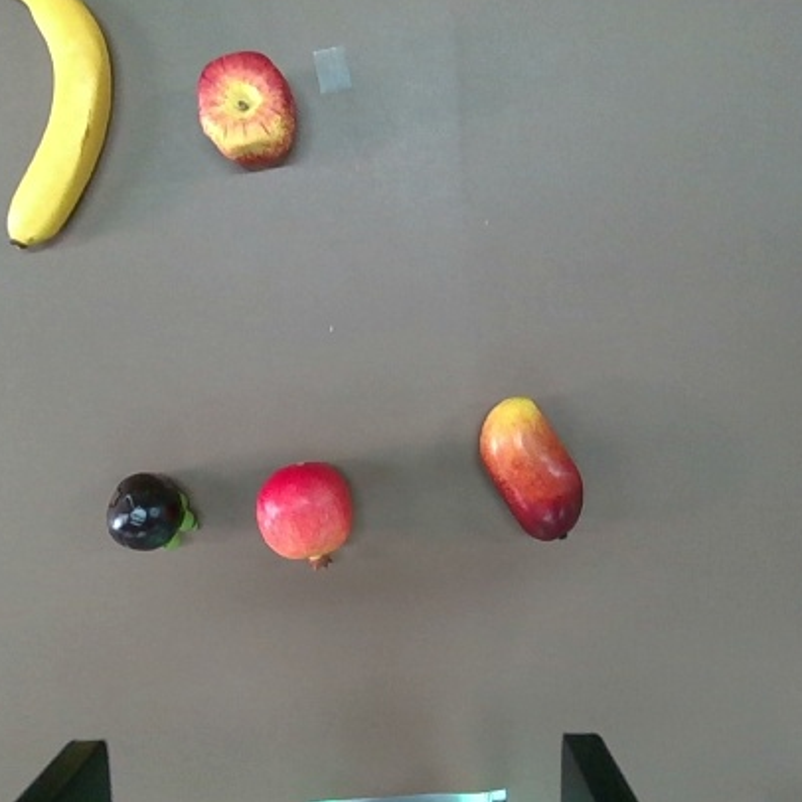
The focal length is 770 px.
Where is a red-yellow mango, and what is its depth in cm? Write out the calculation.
Location: (530, 471)
Edges: (492, 407), (570, 528)
Size in the image = sqrt((570 - 492)^2 + (528 - 407)^2) = 144 px
Real size ≈ 11.5 cm
Depth = focal length * real size / size in the image = 770 * 11.5 / 144 = 61.5 cm
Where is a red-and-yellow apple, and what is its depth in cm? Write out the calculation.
Location: (247, 109)
Edges: (197, 114), (294, 107)
Size in the image = sqrt((294 - 197)^2 + (114 - 107)^2) = 97 px
Real size ≈ 6.7 cm
Depth = focal length * real size / size in the image = 770 * 6.7 / 97 = 53.2 cm
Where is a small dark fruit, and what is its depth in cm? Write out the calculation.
Location: (147, 510)
Edges: (121, 544), (171, 480)
Size in the image = sqrt((171 - 121)^2 + (544 - 480)^2) = 81 px
Real size ≈ 6.3 cm
Depth = focal length * real size / size in the image = 770 * 6.3 / 81 = 59.9 cm
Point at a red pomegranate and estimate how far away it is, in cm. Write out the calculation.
Location: (305, 510)
Edges: (255, 514), (354, 514)
Size in the image = 354 - 255 = 99 px
Real size ≈ 7.8 cm
Depth = focal length * real size / size in the image = 770 * 7.8 / 99 = 60.7 cm
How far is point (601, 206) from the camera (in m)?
0.593
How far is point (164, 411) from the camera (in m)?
0.639
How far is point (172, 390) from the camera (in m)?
0.634
